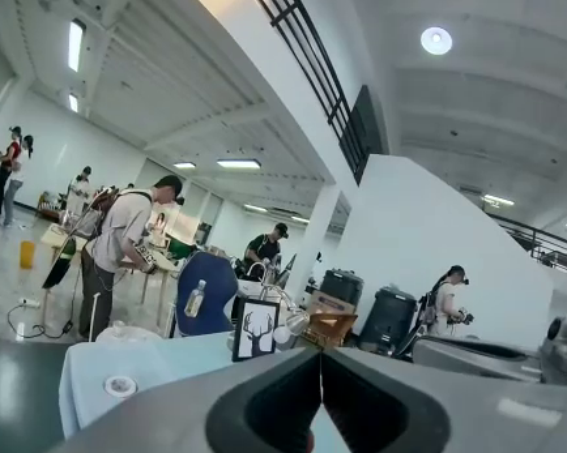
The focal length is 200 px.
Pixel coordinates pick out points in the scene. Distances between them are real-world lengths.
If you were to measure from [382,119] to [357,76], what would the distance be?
1.302 m

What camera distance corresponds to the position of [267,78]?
1.544m

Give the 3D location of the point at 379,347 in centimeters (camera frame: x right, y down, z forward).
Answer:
(118.3, 154.4, 202.0)

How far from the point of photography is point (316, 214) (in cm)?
296.8

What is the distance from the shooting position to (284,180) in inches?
164.23

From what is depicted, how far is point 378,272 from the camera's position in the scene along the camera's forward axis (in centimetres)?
297.7

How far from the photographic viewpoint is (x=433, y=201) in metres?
2.847

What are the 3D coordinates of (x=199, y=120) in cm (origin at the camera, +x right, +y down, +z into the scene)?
(-143.9, -177.3, 312.2)

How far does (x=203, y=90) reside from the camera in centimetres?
230.6

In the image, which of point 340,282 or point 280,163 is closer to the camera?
point 340,282

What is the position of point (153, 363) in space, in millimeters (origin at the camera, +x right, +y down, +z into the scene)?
(-332, 318, 383)

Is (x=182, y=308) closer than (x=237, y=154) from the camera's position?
Yes

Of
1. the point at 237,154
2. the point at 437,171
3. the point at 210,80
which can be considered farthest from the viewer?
the point at 437,171

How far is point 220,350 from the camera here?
55.6 cm

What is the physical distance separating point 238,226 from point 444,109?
20.802 feet

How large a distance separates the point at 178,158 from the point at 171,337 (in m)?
5.111

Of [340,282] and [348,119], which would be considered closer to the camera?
[340,282]

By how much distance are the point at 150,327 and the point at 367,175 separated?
4.169m

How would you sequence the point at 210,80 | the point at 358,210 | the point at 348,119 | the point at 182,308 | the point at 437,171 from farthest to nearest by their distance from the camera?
the point at 437,171 → the point at 358,210 → the point at 348,119 → the point at 210,80 → the point at 182,308

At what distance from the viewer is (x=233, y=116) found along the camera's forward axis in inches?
98.41

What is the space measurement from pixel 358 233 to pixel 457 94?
13.186ft

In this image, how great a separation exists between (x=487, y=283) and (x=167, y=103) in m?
5.977

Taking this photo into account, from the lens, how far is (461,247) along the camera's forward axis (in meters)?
2.430
